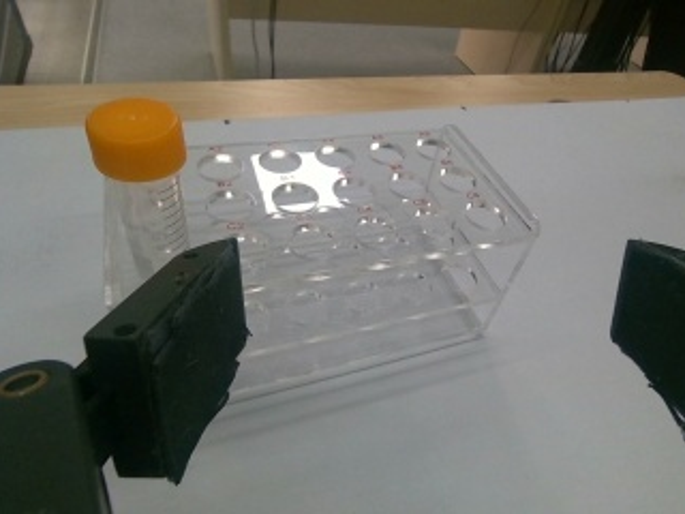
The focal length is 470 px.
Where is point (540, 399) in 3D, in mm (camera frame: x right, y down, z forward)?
(92, 66, 207)

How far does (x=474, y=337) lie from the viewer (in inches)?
9.00

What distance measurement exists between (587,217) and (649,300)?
0.835ft

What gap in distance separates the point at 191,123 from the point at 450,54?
7.267 feet

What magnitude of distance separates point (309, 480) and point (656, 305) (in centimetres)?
13.9

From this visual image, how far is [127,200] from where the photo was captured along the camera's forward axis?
12.0cm

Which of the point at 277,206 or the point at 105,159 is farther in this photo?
the point at 277,206

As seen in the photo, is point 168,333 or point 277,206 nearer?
point 168,333

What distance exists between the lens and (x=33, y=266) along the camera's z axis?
235 millimetres

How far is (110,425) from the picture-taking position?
6.7 centimetres

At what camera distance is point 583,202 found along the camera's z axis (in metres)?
0.32

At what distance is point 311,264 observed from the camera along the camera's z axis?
159mm

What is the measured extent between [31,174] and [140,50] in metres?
1.89

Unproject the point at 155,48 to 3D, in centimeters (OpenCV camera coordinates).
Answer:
(-74.8, -84.0, 192.8)

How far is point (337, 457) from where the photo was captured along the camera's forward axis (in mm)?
182

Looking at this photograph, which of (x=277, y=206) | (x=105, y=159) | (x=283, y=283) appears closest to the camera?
(x=105, y=159)

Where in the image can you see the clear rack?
[356,247]

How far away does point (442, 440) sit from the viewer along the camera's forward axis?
0.19m
